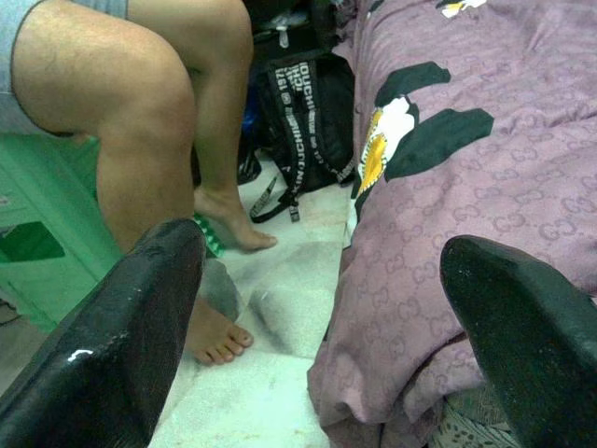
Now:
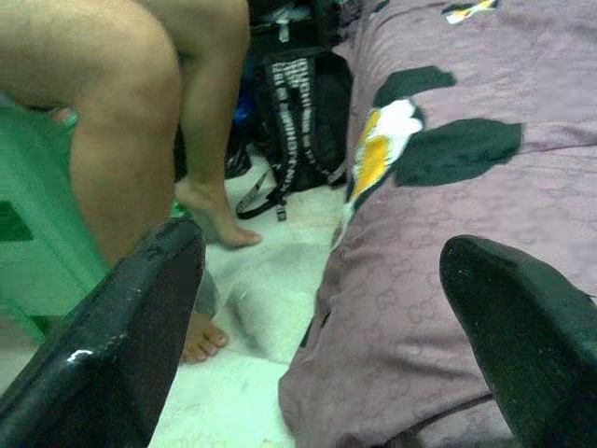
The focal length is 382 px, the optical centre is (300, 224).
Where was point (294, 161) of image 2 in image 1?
[303, 163]
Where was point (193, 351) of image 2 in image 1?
[220, 352]
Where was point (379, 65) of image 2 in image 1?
[379, 64]
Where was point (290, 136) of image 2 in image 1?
[297, 139]
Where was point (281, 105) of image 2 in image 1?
[286, 109]
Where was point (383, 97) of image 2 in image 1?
[386, 95]
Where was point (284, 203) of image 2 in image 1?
[296, 203]
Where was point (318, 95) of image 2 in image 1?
[321, 97]
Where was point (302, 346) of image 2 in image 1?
[325, 340]
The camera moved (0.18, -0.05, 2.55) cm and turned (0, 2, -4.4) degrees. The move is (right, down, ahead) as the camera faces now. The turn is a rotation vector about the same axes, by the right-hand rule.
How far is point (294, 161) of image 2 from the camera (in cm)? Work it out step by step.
In image 1: (303, 163)
Lens distortion: small
Without the rotation = (303, 163) rotated by (0, -2, 4.4) degrees = (294, 163)
Shift in y = 163 − 161 = 2 px, too small to triangulate
Estimated depth ≈ 100.9 cm
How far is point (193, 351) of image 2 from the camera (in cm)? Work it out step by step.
In image 1: (220, 352)
Lens distortion: small
Without the rotation = (220, 352) rotated by (0, -2, 4.4) degrees = (196, 346)
Shift in y = 346 − 351 = -5 px, too small to triangulate
Estimated depth ≈ 72.5 cm
